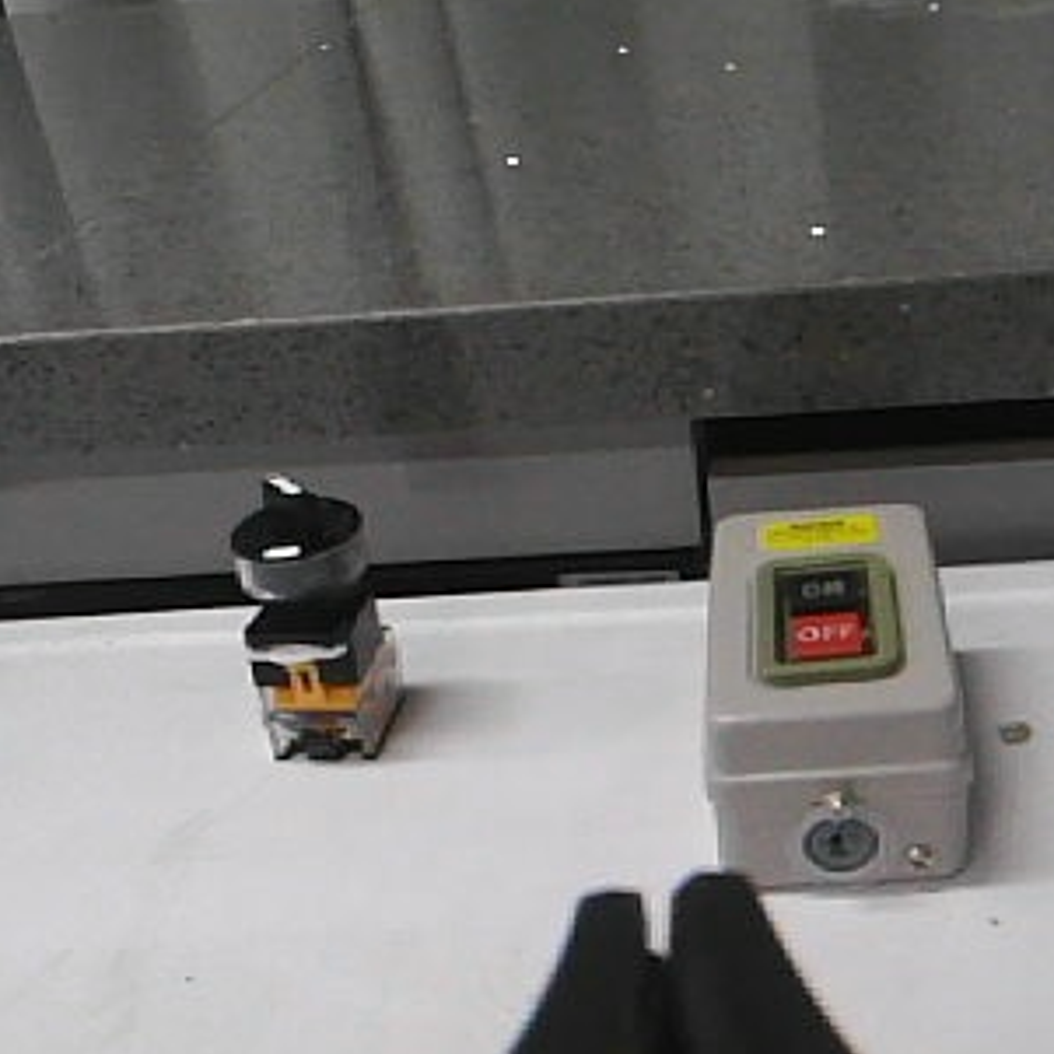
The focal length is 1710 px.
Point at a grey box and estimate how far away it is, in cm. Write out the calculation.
Position in the image: (835, 702)
Opposite edges: (705, 705), (963, 691)
Size in pixels = √((963 − 705)² + (705 − 691)²) = 258 px
True size ≈ 5.7 cm
Depth = focal length × true size / size in pixels = 1710 × 5.7 / 258 = 37.8 cm
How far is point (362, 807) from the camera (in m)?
0.445
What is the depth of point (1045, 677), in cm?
46.1
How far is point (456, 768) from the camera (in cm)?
45.7
